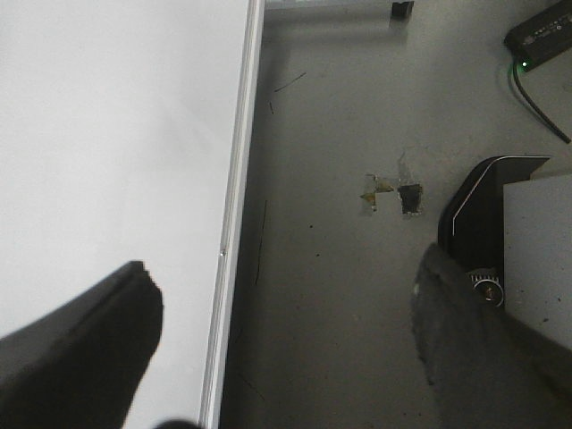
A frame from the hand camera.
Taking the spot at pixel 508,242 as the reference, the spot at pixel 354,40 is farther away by 33.1 cm.
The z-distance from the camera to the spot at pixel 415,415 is 88.2 cm.
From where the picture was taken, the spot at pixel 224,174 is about 35.0 cm away.
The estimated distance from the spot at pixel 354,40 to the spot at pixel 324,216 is 44.0 cm.
